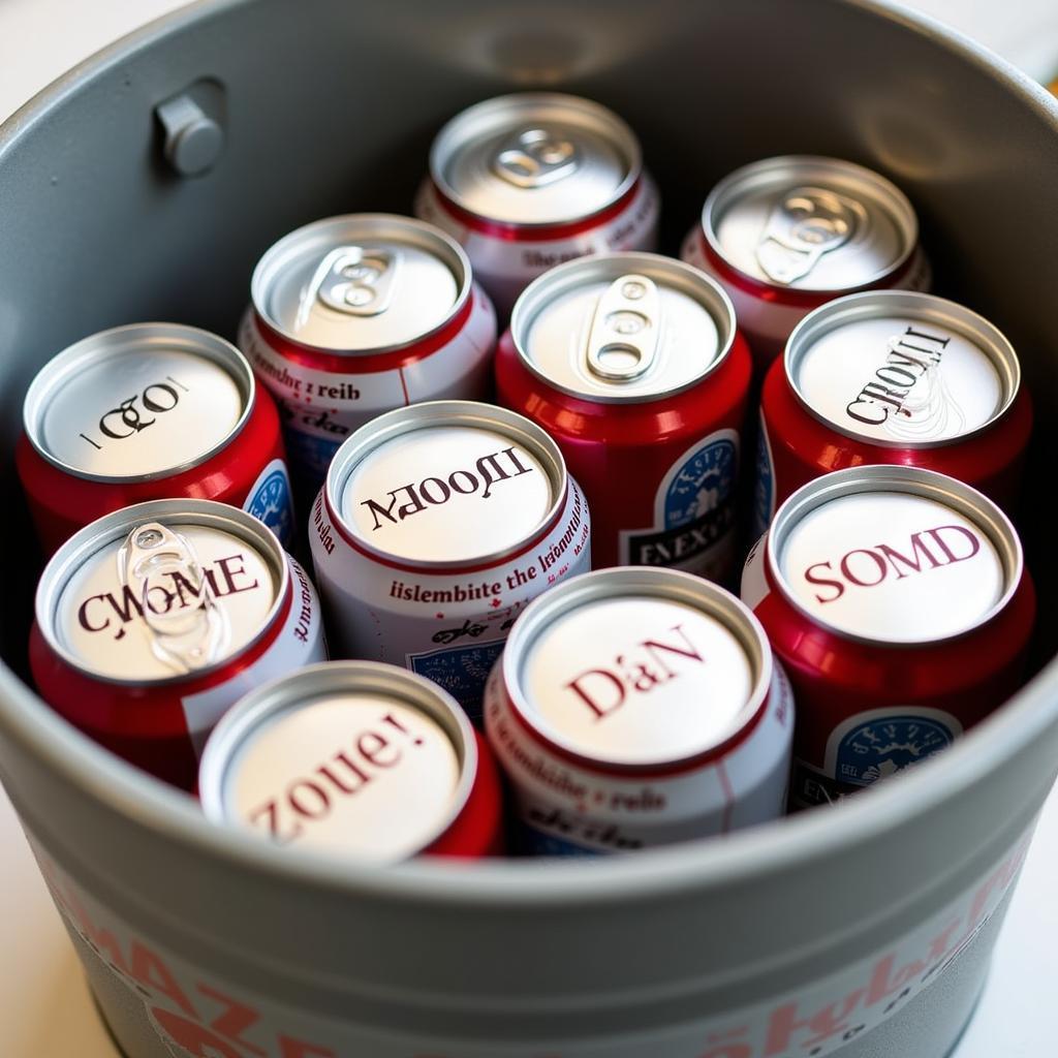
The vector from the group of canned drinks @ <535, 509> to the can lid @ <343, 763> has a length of 81 mm.
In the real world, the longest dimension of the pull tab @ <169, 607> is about 32 mm.
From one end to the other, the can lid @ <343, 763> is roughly 53 mm.
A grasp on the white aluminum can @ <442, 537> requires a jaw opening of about 61 mm.
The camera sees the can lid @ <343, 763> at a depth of 410 mm.
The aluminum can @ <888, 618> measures 68 mm across.
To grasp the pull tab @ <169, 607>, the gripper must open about 15 mm.
